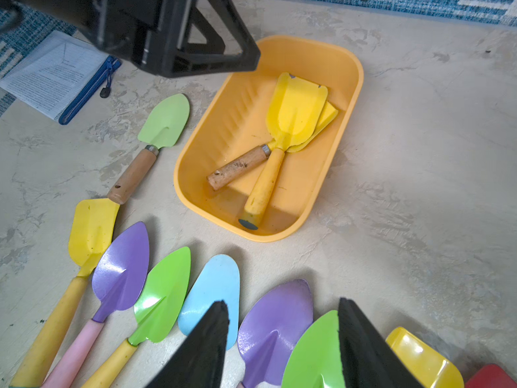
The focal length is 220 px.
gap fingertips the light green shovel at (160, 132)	37 cm
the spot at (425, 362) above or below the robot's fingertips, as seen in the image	below
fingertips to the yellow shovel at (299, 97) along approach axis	27 cm
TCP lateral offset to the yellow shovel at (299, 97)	2 cm right
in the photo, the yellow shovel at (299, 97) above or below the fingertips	above
